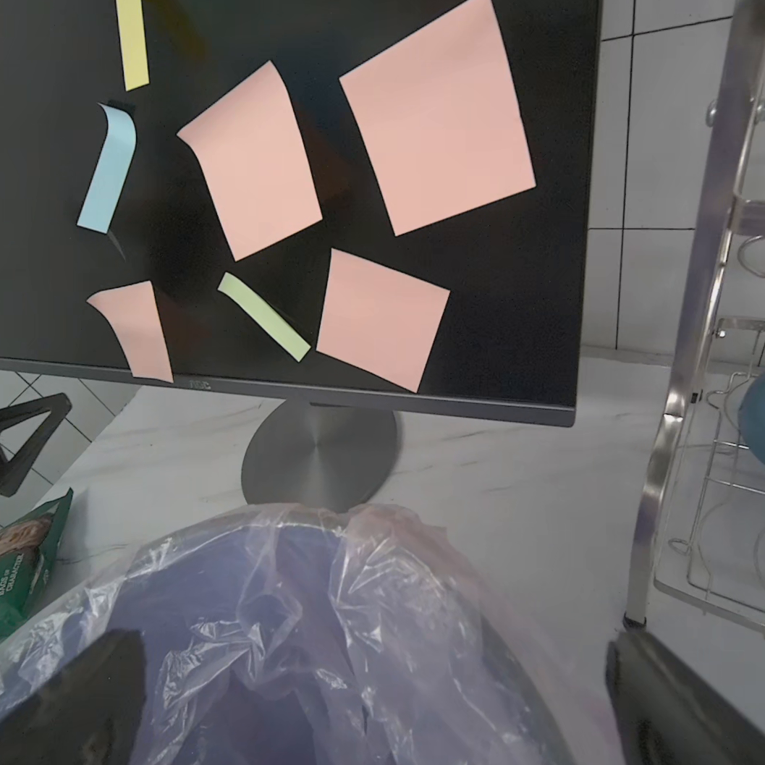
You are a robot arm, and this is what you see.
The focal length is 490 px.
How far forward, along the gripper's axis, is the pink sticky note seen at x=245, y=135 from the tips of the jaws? 24.3 cm
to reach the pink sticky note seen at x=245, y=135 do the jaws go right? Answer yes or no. no
